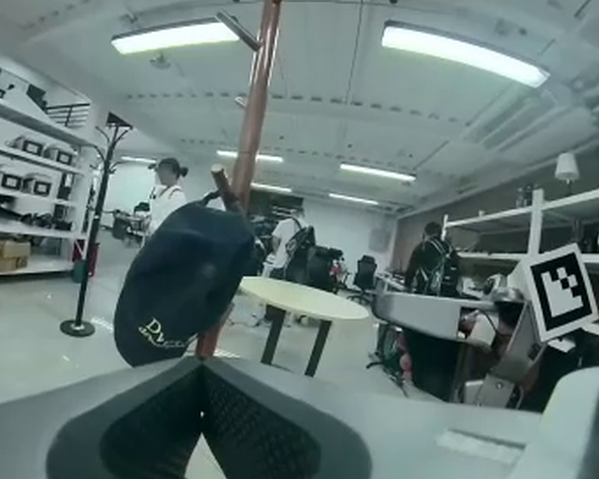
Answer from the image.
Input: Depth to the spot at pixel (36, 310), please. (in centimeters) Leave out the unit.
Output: 152.8
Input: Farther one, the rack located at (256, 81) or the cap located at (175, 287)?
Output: rack
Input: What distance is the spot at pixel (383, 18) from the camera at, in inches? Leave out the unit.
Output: 69.5
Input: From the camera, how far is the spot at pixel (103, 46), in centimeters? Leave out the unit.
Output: 199.9
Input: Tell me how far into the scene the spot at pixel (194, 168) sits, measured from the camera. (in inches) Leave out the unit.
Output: 214.0
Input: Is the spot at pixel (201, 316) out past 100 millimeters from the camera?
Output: Yes
